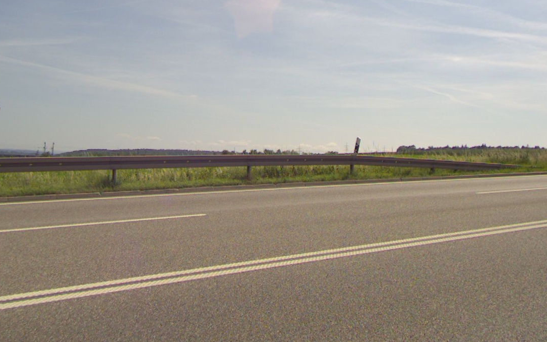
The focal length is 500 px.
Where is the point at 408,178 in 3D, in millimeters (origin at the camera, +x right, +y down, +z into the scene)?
(4169, 199, 16370)

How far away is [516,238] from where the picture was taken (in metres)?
7.51

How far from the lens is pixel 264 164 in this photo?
56.9 feet

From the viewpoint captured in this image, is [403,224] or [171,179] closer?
[403,224]

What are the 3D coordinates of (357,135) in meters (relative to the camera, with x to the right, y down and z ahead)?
(2.67, -1.14, 16.64)

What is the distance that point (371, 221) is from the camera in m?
8.42

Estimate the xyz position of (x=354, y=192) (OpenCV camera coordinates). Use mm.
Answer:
(1894, 484, 12293)

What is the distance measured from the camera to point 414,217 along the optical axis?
898cm

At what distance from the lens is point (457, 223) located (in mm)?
8384

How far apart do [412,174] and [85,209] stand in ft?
39.3

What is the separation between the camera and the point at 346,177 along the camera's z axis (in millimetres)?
15734

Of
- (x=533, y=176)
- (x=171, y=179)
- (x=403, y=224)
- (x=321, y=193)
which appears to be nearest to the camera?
(x=403, y=224)

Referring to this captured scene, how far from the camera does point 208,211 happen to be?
348 inches

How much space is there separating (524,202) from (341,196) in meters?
3.75

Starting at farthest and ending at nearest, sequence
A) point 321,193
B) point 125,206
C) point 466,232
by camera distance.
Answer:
point 321,193 → point 125,206 → point 466,232

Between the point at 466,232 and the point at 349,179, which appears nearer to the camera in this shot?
the point at 466,232

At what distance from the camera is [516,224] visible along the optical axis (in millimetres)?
8543

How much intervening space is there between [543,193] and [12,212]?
39.0 feet

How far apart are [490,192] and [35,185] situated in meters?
10.7

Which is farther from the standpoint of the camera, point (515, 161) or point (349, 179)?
point (515, 161)

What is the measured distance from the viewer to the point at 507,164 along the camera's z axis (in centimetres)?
2146

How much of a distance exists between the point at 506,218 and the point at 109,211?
6.88 metres

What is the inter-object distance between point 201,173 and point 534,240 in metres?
10.0
